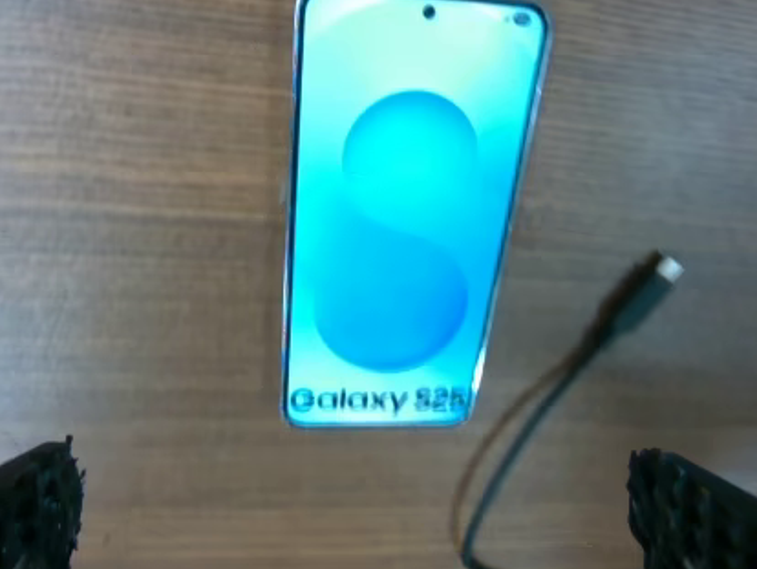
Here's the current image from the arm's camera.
Q: If the end effector travels 21 cm straight along where it's pointed, does it stop short of the phone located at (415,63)? Return a boolean.
A: False
Q: in gripper frame, up/down to the phone? No need to be exact.
A: Up: 5 cm
Q: Tell me whether the phone is left or right of the end effector.
A: Right
